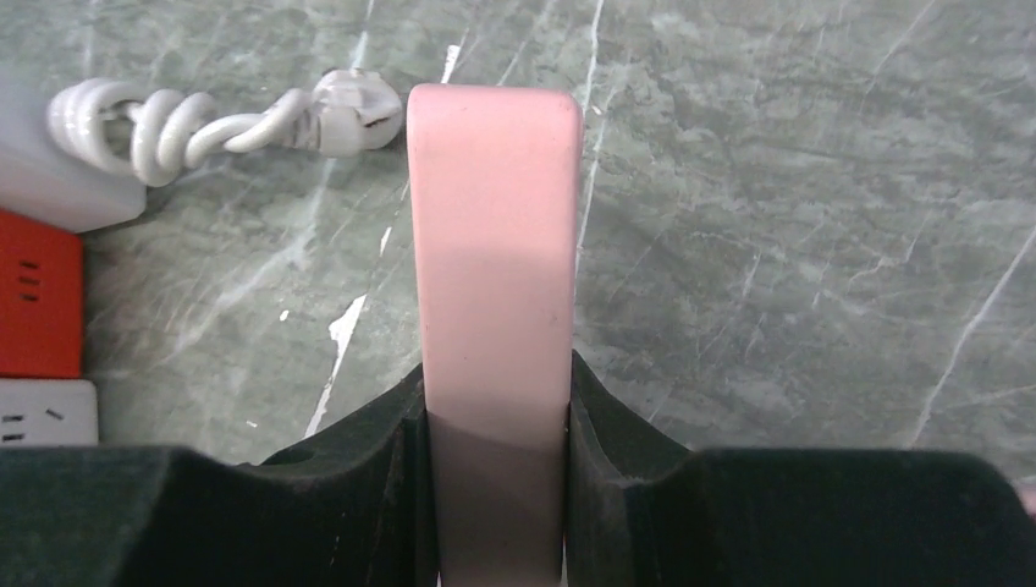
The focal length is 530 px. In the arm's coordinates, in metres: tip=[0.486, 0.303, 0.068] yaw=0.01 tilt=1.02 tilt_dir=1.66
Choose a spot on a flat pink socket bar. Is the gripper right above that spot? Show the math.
Flat pink socket bar: at (494, 209)
Where the gripper would land: (507, 357)
Offset right in the picture ≈ 0.009 m, after correcting for the viewing angle (in raw pixels, the point is left of the landing spot)
Offset up in the picture ≈ 0.023 m
Picture right, in the arm's axes = (cos(yaw), sin(yaw)) = (cos(0.01), sin(0.01)) = (1.000, 0.010)
Picture up, in the arm's axes = (-sin(yaw), cos(yaw)) = (-0.010, 1.000)
Move = offset right × picture right + offset up × picture up = 0.009 × (1.000, 0.010) + 0.023 × (-0.010, 1.000) = (0.009, 0.023) m
Goal = tip + move = (0.486, 0.303) + (0.009, 0.023) = (0.495, 0.326) m
Distance to move = √(0.009² + 0.023²) = 0.025 m
Lined up (within 0.02 m)? 0.025 ≥ 0.02, so no
